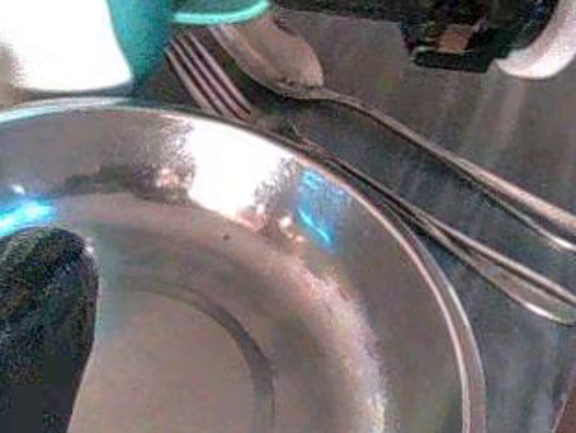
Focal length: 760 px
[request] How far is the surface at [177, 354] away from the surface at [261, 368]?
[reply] 2.2 cm
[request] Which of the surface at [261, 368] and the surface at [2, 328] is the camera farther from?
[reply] the surface at [261, 368]
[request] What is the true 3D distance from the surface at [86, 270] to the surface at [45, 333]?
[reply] 1.6 cm
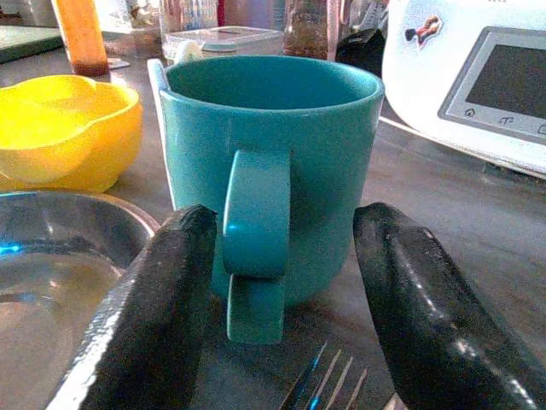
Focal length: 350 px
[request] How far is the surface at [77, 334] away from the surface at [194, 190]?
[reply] 7.8 cm
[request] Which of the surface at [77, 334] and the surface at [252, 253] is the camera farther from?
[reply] the surface at [77, 334]
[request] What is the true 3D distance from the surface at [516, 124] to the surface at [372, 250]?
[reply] 22.3 cm
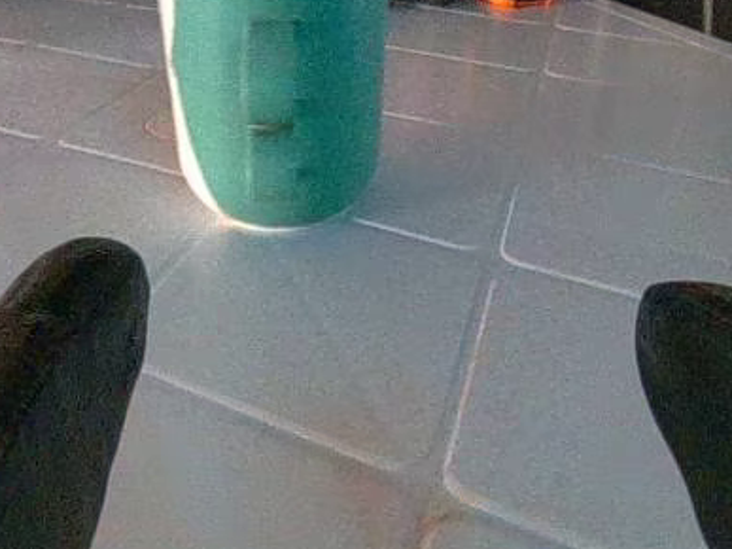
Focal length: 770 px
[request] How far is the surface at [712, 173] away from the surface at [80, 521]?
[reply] 33.4 cm
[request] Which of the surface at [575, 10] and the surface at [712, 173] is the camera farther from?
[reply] the surface at [575, 10]
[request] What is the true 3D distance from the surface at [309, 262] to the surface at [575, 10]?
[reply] 42.2 cm
